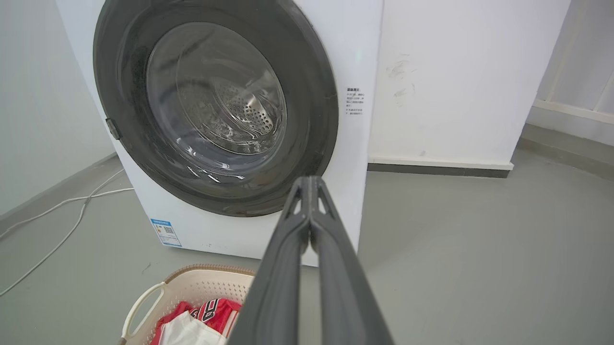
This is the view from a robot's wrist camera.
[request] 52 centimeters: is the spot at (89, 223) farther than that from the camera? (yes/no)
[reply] yes
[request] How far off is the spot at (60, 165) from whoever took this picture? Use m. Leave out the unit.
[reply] 1.060
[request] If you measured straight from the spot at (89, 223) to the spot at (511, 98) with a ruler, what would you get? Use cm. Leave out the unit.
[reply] 174.2
